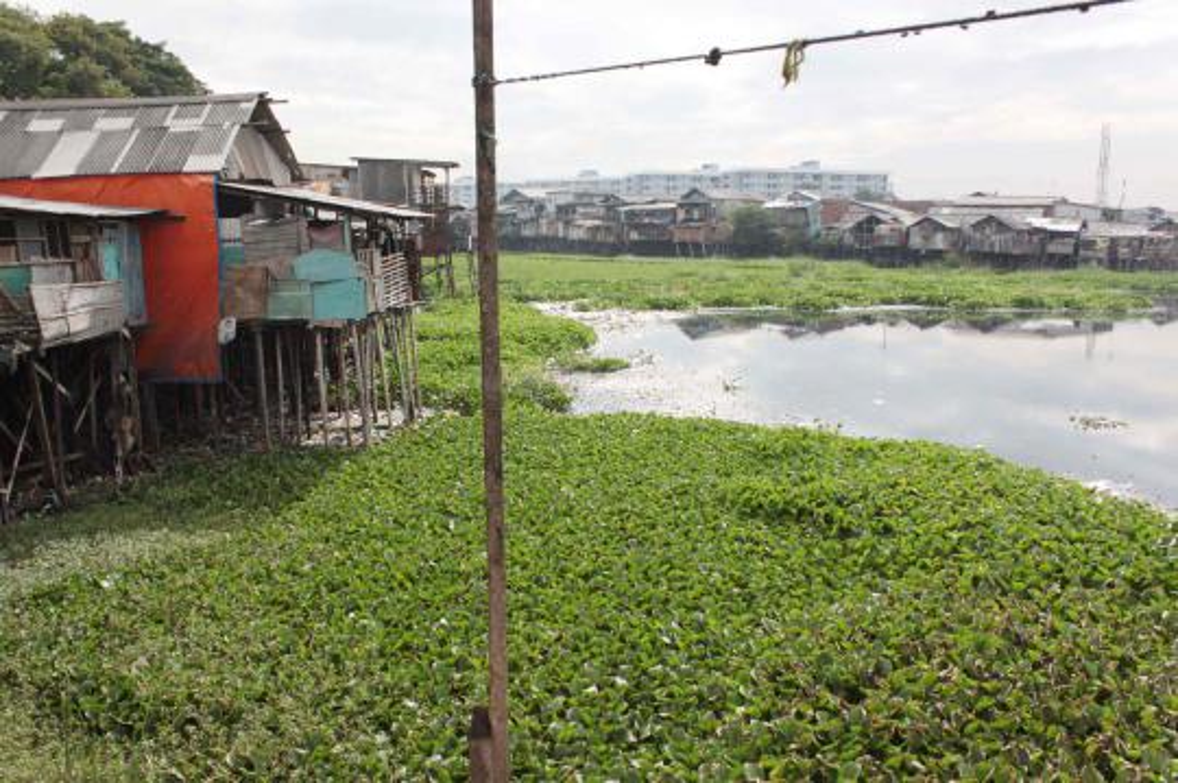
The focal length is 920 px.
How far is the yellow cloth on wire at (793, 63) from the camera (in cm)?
465.2
